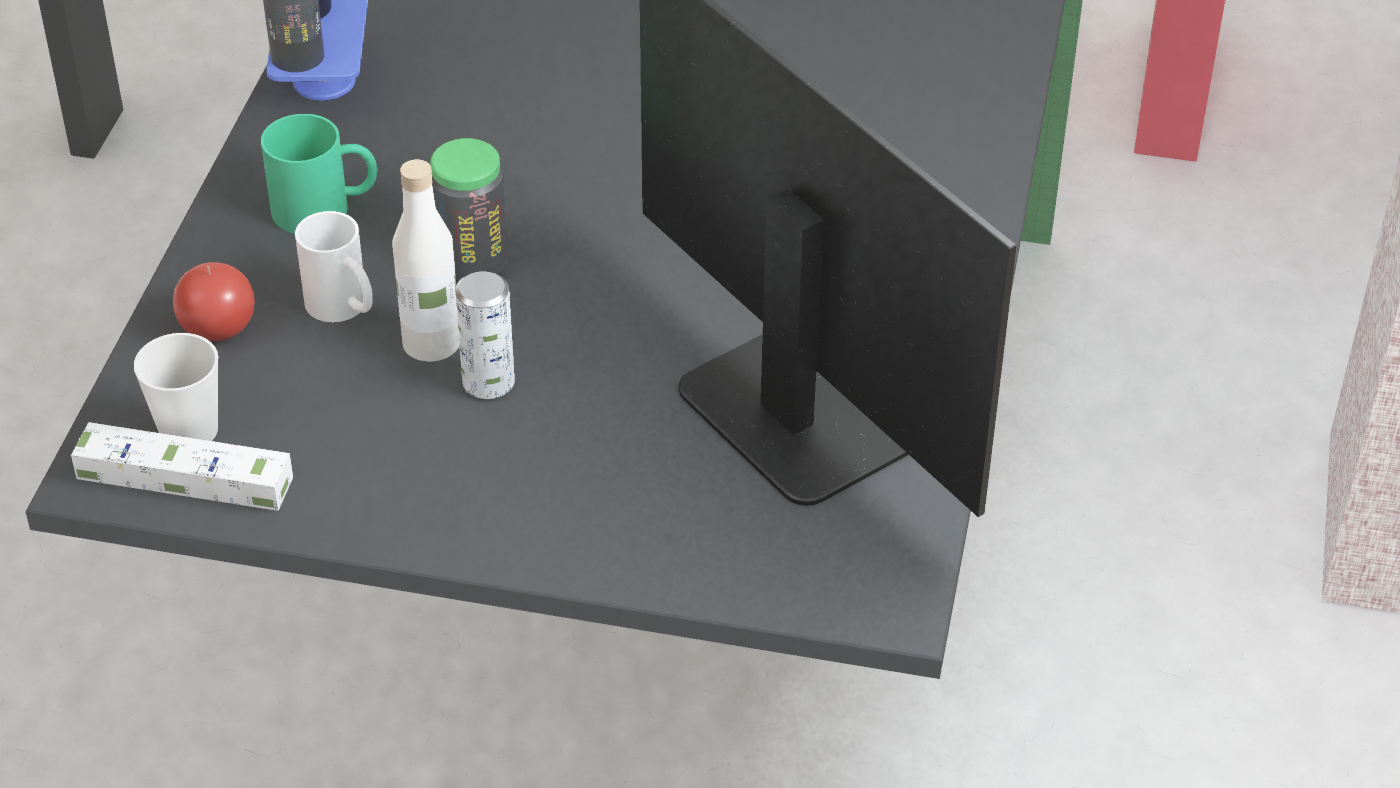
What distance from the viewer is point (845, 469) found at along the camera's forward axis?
256.4 centimetres

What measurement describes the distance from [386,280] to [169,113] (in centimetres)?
156.6

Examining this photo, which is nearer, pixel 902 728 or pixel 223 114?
pixel 902 728

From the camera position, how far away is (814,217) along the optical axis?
2422 mm

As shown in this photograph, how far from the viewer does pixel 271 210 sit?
2836 mm

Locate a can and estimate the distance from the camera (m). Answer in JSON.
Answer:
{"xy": [485, 335], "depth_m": 2.578}

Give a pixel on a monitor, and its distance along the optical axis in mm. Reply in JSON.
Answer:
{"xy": [820, 268], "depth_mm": 2461}

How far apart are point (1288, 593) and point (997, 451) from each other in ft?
1.487

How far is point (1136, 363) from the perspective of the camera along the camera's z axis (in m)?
3.806

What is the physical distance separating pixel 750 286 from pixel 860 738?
0.909 meters

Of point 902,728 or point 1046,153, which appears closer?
point 902,728

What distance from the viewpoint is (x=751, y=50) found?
2401 millimetres

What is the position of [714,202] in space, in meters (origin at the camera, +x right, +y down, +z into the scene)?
(0.014, -0.190, 2.586)

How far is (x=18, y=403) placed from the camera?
147.00 inches

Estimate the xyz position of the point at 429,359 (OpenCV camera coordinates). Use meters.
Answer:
(-0.279, -0.036, 2.684)

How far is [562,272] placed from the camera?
9.137 ft

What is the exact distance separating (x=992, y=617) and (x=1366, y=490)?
20.13 inches

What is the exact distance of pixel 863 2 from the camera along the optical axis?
3.137 m
